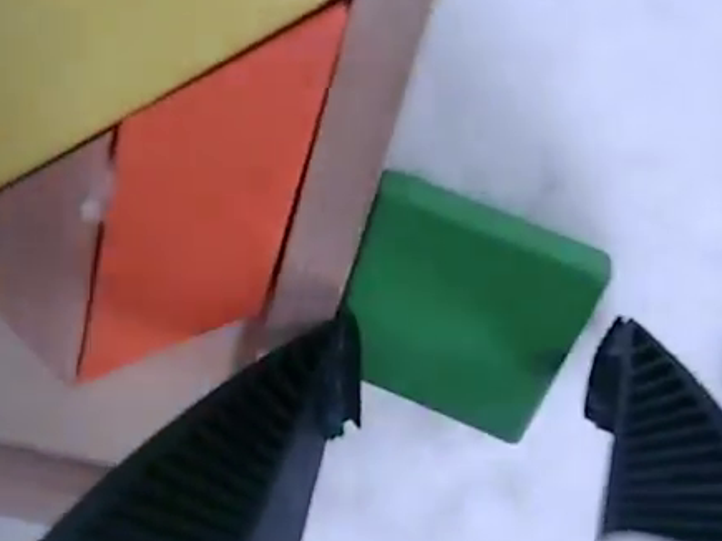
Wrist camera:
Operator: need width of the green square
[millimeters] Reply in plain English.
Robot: The true width of the green square is 39 millimetres.
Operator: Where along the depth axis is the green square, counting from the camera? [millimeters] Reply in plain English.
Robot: The scene depth at the green square is 125 millimetres.
